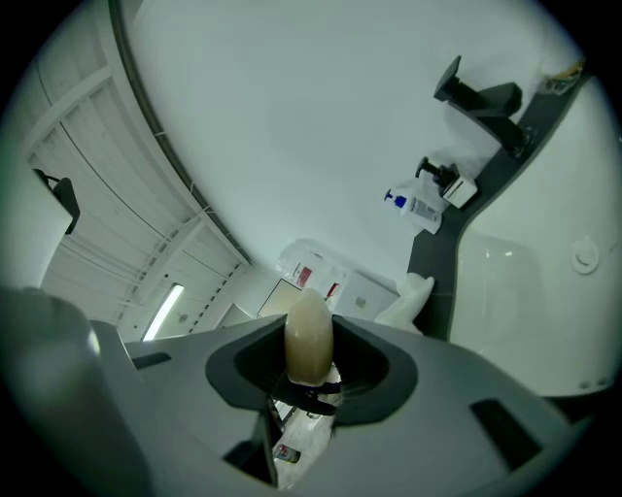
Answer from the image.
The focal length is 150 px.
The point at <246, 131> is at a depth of 47.4 centimeters.
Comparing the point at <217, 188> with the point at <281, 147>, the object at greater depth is the point at <217, 188>.
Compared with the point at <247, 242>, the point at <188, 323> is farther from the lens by 42.4 centimeters.
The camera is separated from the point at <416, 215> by 32.8 centimeters.
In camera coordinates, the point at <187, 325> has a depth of 258.2 centimeters.
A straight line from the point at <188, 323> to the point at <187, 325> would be 7.5 centimeters long.
